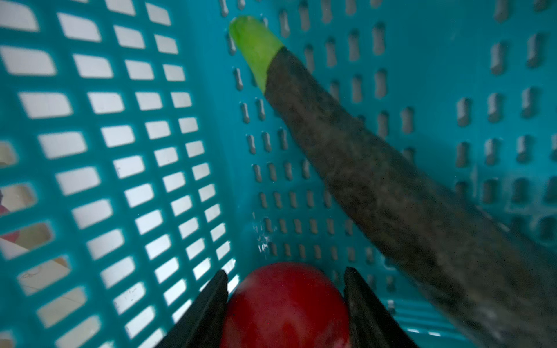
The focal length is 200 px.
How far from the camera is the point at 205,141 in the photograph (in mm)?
98

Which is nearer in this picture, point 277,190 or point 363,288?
point 363,288

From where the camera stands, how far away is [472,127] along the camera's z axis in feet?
0.242

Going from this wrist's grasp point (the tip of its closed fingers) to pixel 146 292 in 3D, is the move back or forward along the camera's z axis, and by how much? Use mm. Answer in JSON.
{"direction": "back", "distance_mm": 19}

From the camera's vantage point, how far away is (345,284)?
87 mm

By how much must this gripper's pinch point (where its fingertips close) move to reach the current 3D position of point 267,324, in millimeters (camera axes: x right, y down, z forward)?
(-6, 4, -22)

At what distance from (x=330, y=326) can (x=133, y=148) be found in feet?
0.318

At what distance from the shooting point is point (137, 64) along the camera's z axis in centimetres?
7.4

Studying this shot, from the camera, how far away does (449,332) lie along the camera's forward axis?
0.098m

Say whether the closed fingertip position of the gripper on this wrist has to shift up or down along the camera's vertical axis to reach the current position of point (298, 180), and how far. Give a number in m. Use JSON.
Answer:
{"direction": "up", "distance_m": 0.045}

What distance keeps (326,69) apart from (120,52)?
78 millimetres

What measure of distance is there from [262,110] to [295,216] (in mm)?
56

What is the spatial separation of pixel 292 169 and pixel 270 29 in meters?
0.061

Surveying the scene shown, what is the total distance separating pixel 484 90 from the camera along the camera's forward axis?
0.070 m

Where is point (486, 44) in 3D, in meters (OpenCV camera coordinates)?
(0.069, -0.040, 0.066)

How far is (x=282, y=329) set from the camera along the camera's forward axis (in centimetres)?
7.1

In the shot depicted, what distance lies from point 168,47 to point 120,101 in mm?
31

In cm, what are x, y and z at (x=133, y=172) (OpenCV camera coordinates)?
(-5.6, 0.1, 7.2)

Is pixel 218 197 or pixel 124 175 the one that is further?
pixel 218 197

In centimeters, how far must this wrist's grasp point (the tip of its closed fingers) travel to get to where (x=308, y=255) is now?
2.3

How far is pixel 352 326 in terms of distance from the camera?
0.080 m

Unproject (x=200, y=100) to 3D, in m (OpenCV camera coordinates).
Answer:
(-0.042, -0.032, 0.096)

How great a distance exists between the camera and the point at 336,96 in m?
0.085

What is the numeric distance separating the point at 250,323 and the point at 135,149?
75 mm

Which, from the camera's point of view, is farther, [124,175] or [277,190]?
[277,190]
